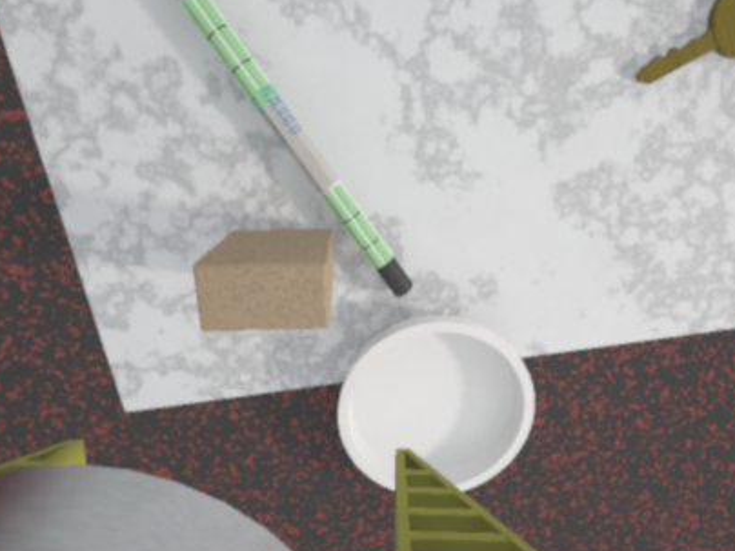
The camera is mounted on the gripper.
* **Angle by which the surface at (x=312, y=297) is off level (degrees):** 0
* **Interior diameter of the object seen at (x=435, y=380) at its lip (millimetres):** 68
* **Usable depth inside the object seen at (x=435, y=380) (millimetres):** 10
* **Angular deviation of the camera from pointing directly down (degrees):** 15
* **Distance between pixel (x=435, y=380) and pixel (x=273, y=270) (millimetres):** 93
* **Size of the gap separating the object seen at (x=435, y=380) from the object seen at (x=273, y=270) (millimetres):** 26
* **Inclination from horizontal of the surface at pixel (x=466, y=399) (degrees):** 0
